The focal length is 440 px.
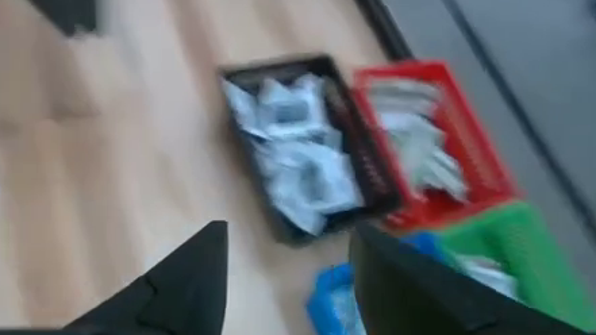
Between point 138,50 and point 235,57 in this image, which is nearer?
point 138,50

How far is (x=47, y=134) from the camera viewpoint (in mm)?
324

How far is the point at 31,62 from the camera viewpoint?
34.0cm

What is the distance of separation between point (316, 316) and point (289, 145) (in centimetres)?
14.5

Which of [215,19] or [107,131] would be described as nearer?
[107,131]

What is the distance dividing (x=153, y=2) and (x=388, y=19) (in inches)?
10.30

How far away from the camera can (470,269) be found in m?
0.41

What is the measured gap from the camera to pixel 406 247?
0.09 m

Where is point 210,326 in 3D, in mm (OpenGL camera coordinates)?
(-17, -30, -82)

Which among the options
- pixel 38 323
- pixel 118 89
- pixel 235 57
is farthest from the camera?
pixel 235 57

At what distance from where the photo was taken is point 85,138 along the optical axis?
1.101 feet

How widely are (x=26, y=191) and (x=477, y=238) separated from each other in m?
0.39

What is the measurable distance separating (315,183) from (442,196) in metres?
0.14

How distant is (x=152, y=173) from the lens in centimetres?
34.6

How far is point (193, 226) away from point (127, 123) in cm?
10.3

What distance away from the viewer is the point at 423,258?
87 mm

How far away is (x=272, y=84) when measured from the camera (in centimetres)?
39.1

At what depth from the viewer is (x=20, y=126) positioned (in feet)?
1.04

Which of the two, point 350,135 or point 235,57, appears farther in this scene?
point 235,57

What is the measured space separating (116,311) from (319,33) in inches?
18.03

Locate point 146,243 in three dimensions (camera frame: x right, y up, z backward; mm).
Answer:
(-116, -58, -324)

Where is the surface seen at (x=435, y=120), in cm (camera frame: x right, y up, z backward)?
(13.8, 4.8, -46.2)

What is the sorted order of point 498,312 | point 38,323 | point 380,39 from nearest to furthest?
point 498,312 → point 38,323 → point 380,39
